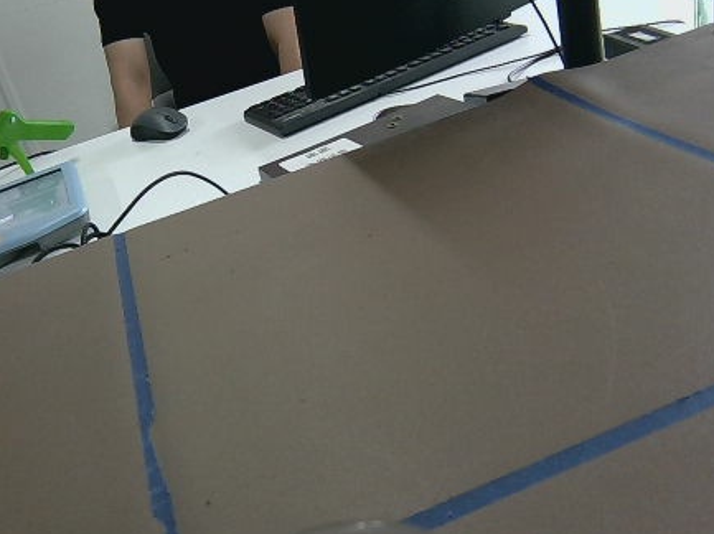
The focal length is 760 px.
<question>What's the distance to point (x=713, y=89) from the camera position?</question>
<answer>626 millimeters</answer>
<question>How far off is point (x=437, y=363) from whoever took this picture?</question>
<answer>403 millimeters</answer>
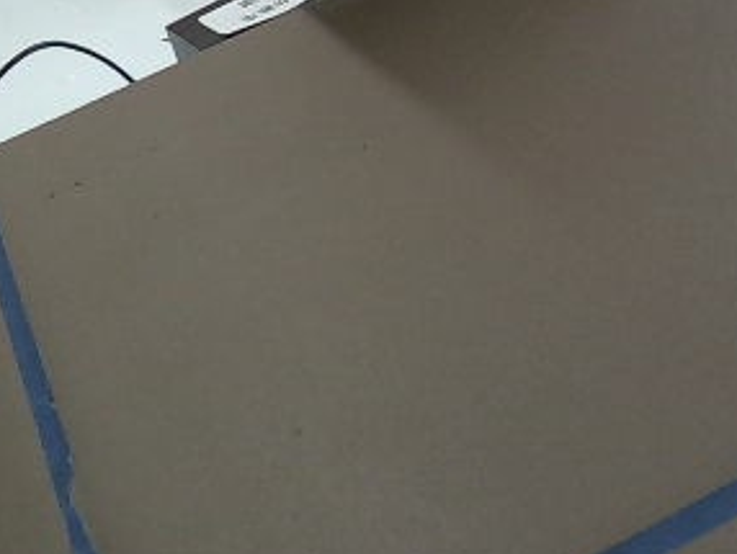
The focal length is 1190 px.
<question>What's the distance to point (x=663, y=52) from the camera position?</question>
<answer>547 millimeters</answer>
<question>How far off is point (x=550, y=325) from whoever took this picture?</question>
<answer>431 millimeters</answer>
